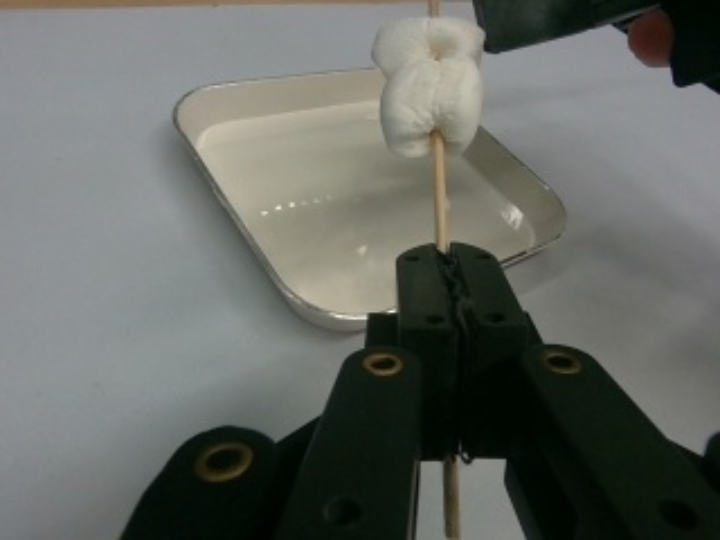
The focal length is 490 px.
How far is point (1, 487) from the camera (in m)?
0.13
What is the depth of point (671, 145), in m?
0.36
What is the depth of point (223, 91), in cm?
23.9
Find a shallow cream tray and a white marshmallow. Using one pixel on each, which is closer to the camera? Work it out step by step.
Shallow cream tray: at (327, 199), depth ≈ 23.0 cm
White marshmallow: at (430, 102), depth ≈ 13.5 cm
Comparison: 13.5 < 23.0
Closer: white marshmallow
